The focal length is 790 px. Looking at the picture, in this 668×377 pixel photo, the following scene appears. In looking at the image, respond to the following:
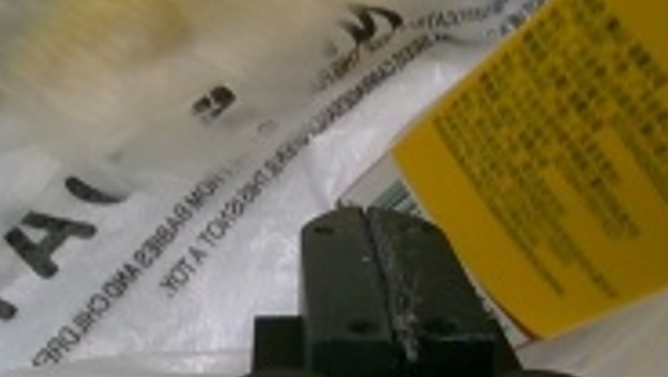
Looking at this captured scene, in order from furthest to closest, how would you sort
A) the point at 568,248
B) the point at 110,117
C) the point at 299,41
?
the point at 299,41 > the point at 110,117 > the point at 568,248

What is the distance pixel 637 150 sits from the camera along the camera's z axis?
103mm

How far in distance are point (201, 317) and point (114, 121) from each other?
0.039m

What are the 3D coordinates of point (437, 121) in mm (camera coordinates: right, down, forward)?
(16, -10, 124)

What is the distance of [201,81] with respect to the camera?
6.01 inches

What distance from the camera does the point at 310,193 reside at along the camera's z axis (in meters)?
0.152

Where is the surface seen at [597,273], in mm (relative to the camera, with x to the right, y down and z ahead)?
(38, 13, 116)

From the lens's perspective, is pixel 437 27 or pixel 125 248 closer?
pixel 125 248

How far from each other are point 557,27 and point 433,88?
0.231 ft

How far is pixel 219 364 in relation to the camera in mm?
131

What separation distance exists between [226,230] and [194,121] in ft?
0.072

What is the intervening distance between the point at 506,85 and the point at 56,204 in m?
0.075

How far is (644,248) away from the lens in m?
0.108

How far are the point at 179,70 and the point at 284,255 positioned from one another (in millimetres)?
41

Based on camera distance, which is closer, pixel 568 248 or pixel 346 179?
pixel 568 248

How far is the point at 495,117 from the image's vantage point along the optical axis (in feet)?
0.381

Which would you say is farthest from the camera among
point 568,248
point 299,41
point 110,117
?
point 299,41

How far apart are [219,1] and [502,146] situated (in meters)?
0.073

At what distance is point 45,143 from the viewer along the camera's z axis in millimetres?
136

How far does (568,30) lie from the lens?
0.336 feet

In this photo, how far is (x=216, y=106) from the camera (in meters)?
0.152

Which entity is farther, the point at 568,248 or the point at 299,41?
the point at 299,41

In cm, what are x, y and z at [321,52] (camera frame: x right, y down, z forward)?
(-0.3, -2.8, 16.6)
